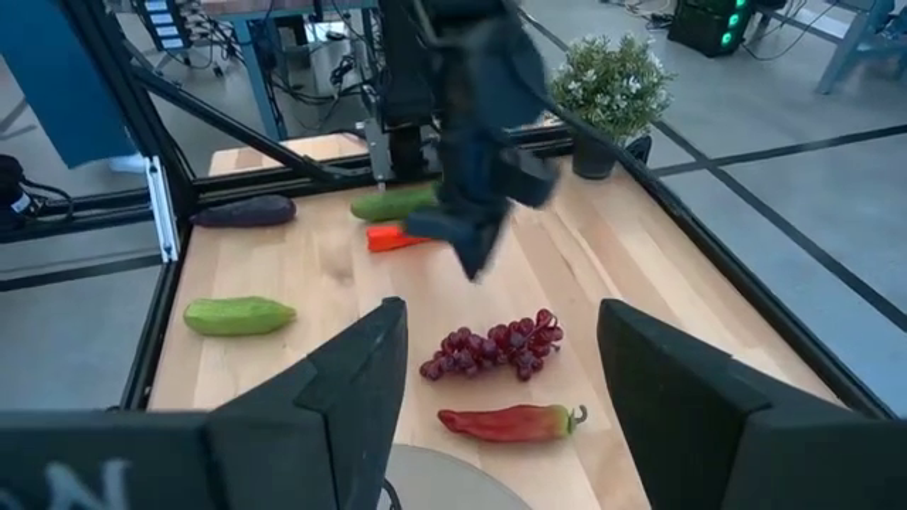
Which half of the photo would you search to find the cucumber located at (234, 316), right or left? Return JSON.
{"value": "left"}

If the photo were rotated 180 degrees, which side would the cucumber end up on, left or right? Return JSON.
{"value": "right"}

Is the purple eggplant lost if only the right half of the frame is kept? Return JSON.
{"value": "yes"}

Would a gripper starting at the right edge of the image have more or less risk of hitting the purple eggplant than one at the left edge? Return JSON.
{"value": "less"}

